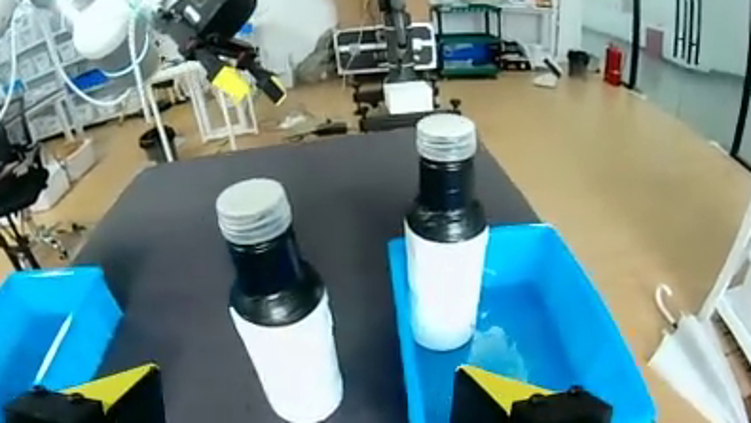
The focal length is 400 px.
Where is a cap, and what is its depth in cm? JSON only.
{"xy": [253, 207], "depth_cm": 20.8}
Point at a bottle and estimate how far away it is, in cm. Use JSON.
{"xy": [281, 319], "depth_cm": 23.3}
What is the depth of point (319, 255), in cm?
48.7
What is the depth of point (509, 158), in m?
2.189
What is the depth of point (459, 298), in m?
0.302
